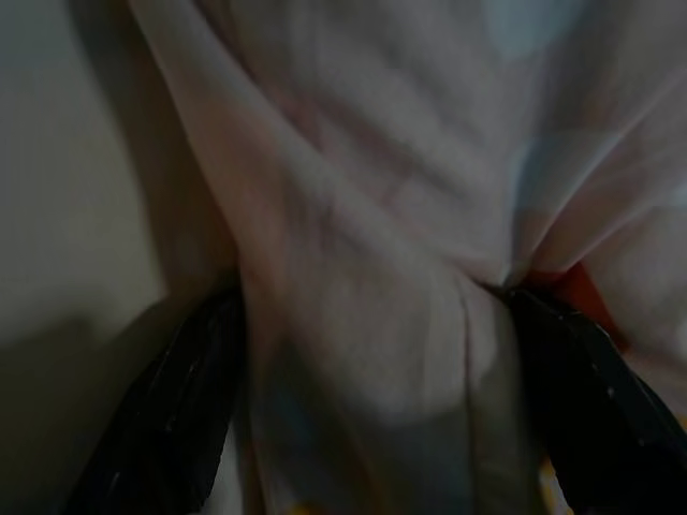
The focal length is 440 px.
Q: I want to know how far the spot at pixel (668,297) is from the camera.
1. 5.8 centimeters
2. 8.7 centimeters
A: 2. 8.7 centimeters
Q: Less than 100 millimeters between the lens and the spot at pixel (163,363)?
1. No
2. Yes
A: 2. Yes
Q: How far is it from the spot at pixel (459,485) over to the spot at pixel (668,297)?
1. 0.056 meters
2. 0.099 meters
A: 1. 0.056 meters
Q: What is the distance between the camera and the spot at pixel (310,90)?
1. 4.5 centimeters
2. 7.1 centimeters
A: 2. 7.1 centimeters
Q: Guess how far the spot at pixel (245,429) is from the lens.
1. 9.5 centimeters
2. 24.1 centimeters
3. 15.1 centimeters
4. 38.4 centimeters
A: 1. 9.5 centimeters
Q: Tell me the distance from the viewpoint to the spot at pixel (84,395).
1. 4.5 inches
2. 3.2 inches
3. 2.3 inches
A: 2. 3.2 inches
